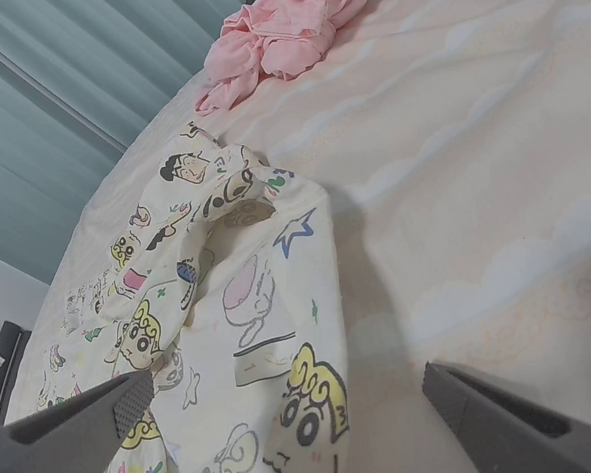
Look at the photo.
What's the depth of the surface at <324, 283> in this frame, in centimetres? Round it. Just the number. 11
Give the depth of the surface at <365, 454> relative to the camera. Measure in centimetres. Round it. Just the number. 8
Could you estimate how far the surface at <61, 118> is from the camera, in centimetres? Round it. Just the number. 120
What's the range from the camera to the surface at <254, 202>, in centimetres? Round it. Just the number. 18
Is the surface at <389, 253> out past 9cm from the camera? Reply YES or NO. YES
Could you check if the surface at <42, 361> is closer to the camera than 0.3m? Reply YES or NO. NO
